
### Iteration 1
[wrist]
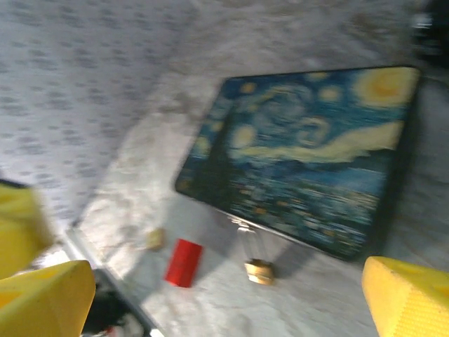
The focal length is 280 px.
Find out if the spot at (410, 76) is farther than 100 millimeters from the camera yes
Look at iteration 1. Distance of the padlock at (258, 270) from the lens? 308 millimeters

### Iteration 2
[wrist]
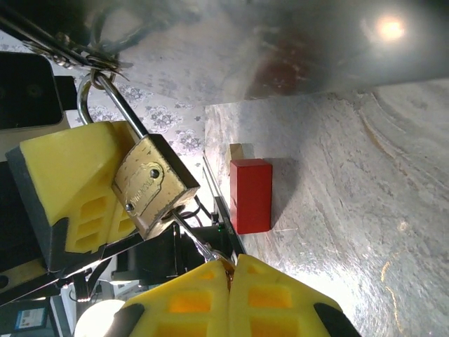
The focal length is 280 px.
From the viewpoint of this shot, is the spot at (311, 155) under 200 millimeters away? yes
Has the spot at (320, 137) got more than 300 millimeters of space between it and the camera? no
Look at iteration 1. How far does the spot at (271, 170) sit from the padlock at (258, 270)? 118 millimeters
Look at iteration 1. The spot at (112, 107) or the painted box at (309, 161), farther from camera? the spot at (112, 107)

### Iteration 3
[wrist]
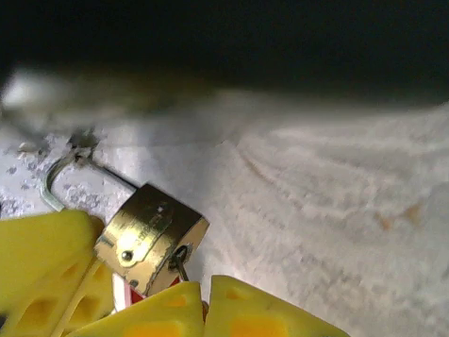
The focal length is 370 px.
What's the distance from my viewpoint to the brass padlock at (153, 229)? 101 millimeters
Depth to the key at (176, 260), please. 104 millimeters
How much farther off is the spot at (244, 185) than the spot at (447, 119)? 72 millimeters
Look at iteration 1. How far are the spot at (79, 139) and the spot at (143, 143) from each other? 166 millimeters
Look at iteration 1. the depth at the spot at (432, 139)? 274 millimeters

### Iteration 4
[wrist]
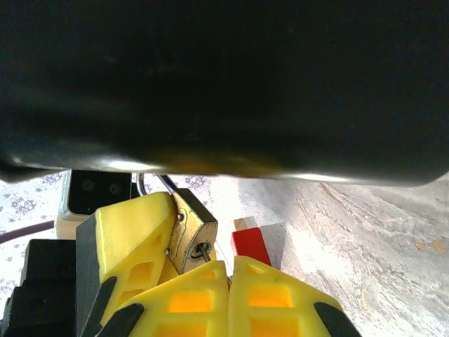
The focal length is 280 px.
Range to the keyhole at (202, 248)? 105 millimeters
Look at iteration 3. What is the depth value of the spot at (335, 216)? 95 millimeters
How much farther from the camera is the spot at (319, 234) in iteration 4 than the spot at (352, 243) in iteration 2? 34 millimeters
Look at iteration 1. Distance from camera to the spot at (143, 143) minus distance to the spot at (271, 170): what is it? 345 millimeters
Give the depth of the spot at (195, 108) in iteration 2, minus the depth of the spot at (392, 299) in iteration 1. 546 millimeters
